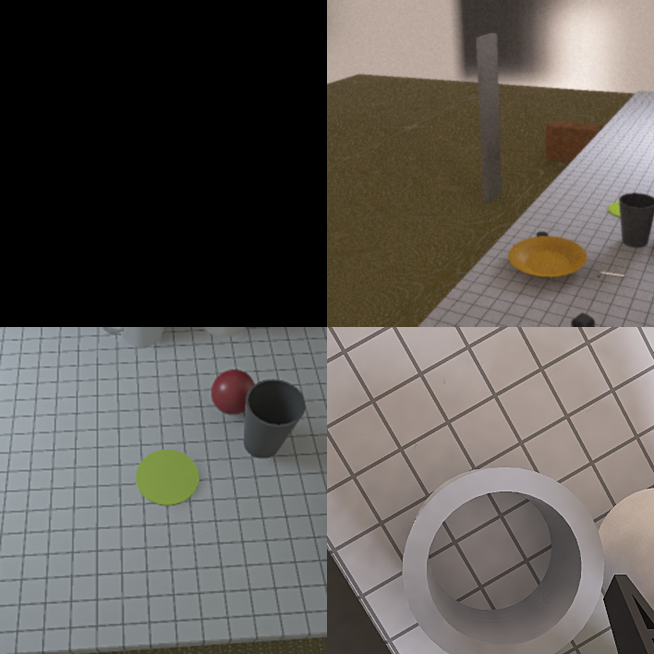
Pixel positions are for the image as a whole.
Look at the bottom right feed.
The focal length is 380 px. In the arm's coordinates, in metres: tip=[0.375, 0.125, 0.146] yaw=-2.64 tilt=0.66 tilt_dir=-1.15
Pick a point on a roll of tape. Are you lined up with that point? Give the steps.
Roll of tape: pixel (530, 616)
Where the gripper would land if lowered vertically: (446, 535)
Error right in the picture ≈ 0.046 m
Error up in the picture ≈ -0.040 m
Picture right, in the arm's axes = (cos(yaw), sin(yaw)) = (cos(-2.64), sin(-2.64)) = (-0.877, -0.481)
Picture up, in the arm's axes = (-sin(yaw), cos(yaw)) = (0.481, -0.877)
Move = error right * picture right + error up * picture up = 0.046 * (-0.877, -0.481) + (-0.040) * (0.481, -0.877) = (-0.060, 0.013) m
Target = tip + move = (0.375, 0.125) + (-0.060, 0.013) = (0.315, 0.138) m
Distance to move = sqrt((-0.060)^2 + 0.013^2) = 0.061 m
Lined up (within 0.02 m)? 0.061 >= 0.02, so no
